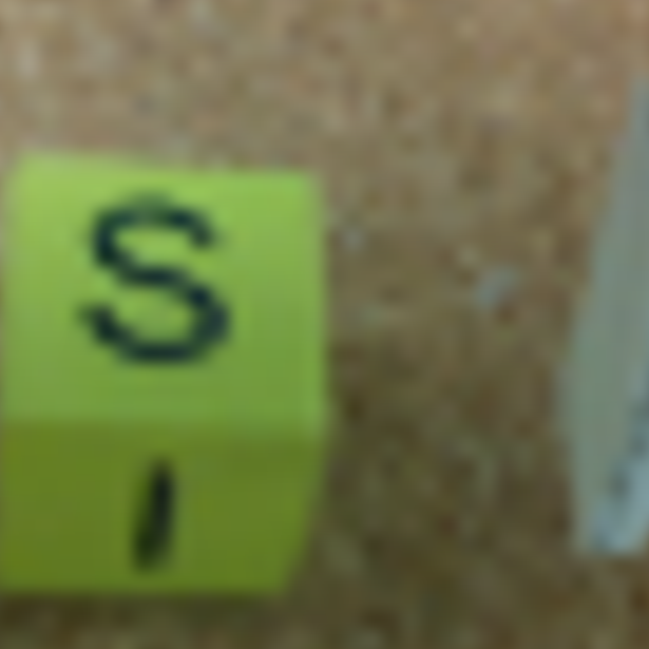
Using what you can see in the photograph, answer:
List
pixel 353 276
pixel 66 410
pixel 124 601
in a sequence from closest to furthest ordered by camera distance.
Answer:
pixel 66 410, pixel 124 601, pixel 353 276

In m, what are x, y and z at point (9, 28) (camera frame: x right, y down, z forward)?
(-0.044, -0.041, 0.280)

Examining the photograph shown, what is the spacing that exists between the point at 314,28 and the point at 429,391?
0.208ft

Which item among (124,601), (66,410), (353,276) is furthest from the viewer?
(353,276)

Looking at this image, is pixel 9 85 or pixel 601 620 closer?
pixel 601 620

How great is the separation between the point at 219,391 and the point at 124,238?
2.2 cm

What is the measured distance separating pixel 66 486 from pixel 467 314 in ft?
0.230

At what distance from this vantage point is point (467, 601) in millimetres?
234

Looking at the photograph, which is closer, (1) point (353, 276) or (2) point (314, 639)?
(2) point (314, 639)

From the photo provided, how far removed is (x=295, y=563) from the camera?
234mm

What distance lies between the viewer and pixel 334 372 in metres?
0.251

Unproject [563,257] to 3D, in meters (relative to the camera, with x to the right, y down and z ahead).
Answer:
(0.031, -0.009, 0.267)

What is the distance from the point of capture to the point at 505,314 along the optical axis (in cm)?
26.0

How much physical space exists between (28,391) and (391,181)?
3.31 inches

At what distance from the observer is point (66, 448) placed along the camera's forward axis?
0.204 meters

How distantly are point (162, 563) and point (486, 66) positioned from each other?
0.098m

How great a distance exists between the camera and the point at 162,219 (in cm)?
21.7

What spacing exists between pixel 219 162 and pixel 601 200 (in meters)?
0.052

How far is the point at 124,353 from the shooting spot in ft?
0.675

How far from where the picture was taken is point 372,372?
25.2cm

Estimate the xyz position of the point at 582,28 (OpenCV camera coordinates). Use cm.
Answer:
(3.7, -4.2, 29.4)

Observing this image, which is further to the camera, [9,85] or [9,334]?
[9,85]

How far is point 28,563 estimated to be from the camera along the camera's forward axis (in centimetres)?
22.1
